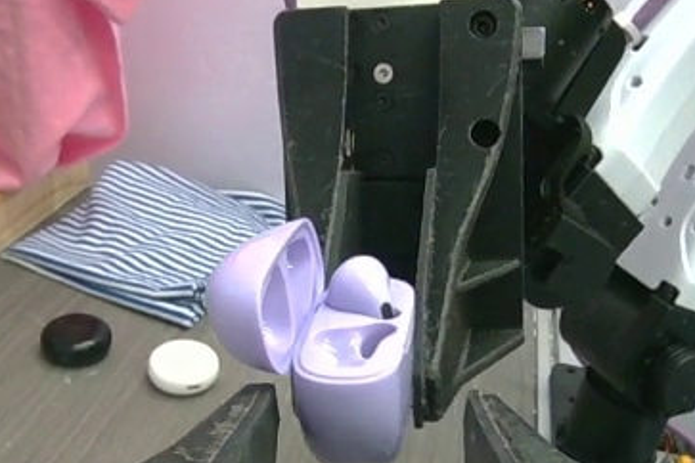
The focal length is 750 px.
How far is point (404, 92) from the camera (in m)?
0.223
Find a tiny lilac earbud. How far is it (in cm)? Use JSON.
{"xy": [358, 289], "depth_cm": 15.2}
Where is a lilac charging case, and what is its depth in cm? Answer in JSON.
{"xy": [349, 360], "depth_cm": 13.6}
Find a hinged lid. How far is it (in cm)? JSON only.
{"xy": [265, 289], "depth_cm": 13.4}
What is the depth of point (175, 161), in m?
0.827
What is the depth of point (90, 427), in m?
0.487
